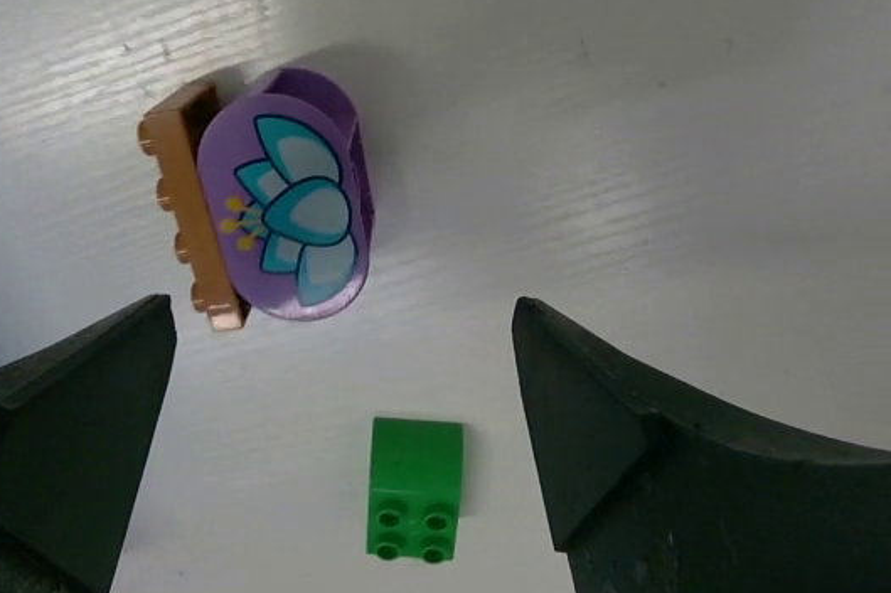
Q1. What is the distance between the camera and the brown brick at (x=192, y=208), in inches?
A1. 6.7

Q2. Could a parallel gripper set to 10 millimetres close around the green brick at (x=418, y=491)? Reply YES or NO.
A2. NO

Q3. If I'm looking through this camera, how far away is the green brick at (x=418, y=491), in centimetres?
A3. 22.2

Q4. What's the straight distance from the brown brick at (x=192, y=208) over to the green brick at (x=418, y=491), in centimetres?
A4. 12.4

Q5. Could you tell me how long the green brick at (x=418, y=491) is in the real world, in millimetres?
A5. 49

